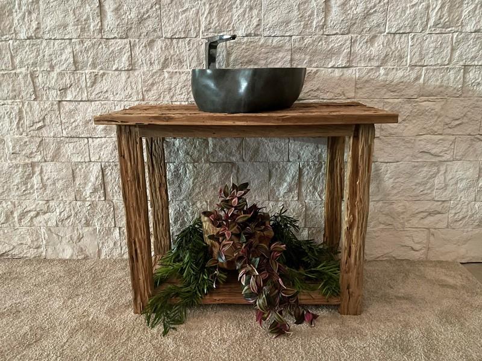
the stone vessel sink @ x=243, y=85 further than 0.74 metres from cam yes
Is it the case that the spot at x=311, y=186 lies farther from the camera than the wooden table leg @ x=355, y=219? yes
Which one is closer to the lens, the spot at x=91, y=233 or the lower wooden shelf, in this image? the lower wooden shelf
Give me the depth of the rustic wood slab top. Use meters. approximately 1.7 metres
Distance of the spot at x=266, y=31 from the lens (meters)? approximately 2.0 metres
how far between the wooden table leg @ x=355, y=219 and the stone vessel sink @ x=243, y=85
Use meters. approximately 0.6 metres
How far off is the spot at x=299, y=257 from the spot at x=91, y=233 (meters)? approximately 0.9 metres
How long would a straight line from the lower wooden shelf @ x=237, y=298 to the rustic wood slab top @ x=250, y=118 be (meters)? approximately 0.7 metres
